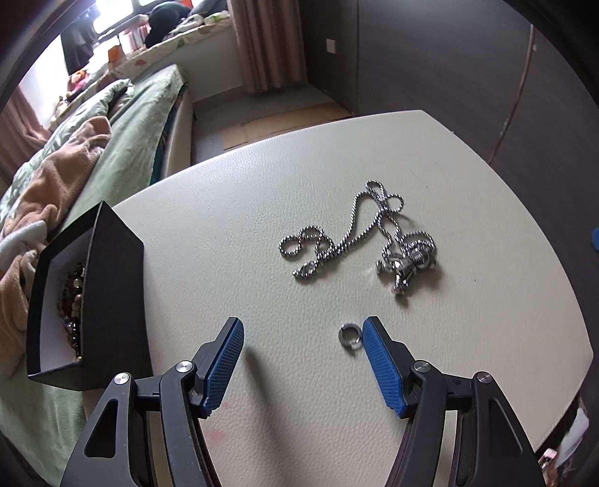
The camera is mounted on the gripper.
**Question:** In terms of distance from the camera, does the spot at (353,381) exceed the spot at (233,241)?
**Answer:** No.

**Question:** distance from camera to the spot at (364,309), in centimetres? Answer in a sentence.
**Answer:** The range from the camera to the spot at (364,309) is 12.6 cm.

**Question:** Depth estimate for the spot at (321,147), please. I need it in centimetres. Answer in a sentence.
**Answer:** From the viewpoint of this photo, the spot at (321,147) is 19.8 cm away.

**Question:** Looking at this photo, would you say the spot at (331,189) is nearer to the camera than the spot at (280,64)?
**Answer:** Yes.

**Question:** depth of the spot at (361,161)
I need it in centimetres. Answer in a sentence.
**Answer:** In this image, the depth of the spot at (361,161) is roughly 18.3 cm.

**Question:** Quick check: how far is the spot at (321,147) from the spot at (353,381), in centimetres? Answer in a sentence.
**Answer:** From the spot at (321,147) to the spot at (353,381) it is 19.2 cm.

